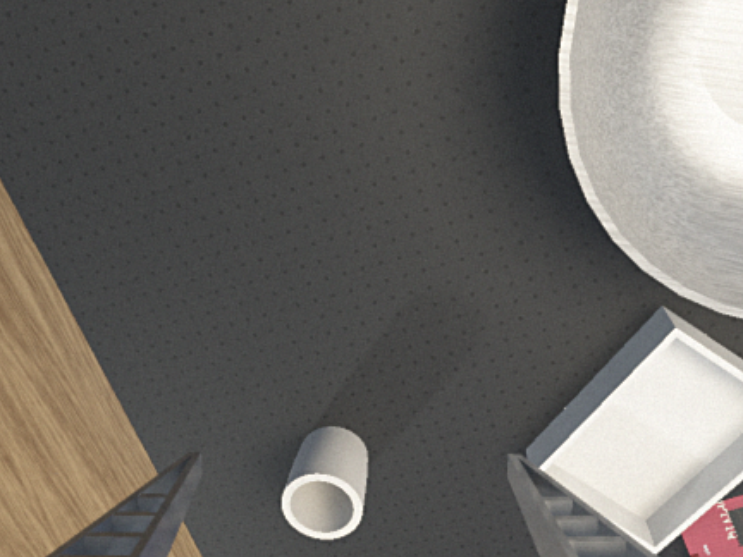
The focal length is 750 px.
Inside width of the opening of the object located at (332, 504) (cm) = 2.8
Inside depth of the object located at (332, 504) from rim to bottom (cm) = 3.7
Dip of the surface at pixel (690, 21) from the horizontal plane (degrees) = 8
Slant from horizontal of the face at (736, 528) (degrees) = 12
